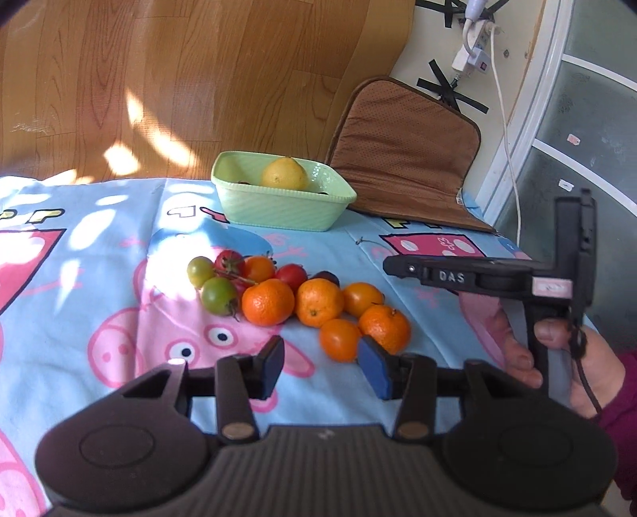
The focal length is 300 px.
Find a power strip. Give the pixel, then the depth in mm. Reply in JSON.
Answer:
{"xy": [474, 44], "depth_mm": 394}

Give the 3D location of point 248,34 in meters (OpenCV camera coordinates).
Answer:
(-0.113, -0.351, 0.316)

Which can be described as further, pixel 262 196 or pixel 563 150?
pixel 563 150

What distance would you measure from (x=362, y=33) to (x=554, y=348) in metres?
0.492

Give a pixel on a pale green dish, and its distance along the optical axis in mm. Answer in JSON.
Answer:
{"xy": [284, 198], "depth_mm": 306}

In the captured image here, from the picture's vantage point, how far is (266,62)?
359 millimetres

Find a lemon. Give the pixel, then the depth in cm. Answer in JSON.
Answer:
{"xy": [285, 174], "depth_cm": 37.0}

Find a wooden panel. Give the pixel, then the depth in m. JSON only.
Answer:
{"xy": [179, 80], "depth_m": 0.332}

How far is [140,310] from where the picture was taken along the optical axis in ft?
0.622

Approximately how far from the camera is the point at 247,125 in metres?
0.432

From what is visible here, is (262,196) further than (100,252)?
Yes

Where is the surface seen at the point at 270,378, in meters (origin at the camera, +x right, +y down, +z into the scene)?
(-0.021, 0.040, 0.108)

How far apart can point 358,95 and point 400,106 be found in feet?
0.293

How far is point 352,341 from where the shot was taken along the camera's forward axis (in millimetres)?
200

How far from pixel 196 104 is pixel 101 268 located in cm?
30.7

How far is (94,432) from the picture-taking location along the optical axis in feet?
0.151

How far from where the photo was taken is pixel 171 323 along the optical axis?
19.2 centimetres

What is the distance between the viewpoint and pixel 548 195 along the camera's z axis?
55.9 cm

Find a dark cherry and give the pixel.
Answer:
(327, 277)

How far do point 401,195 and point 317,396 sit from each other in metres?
0.465

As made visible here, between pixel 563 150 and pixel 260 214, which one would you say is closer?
pixel 260 214

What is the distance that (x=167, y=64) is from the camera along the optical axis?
0.307 m
